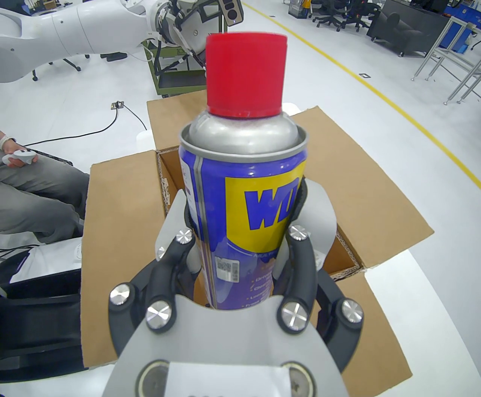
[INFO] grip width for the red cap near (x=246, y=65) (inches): 1.2
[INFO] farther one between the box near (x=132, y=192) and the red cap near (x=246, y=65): box
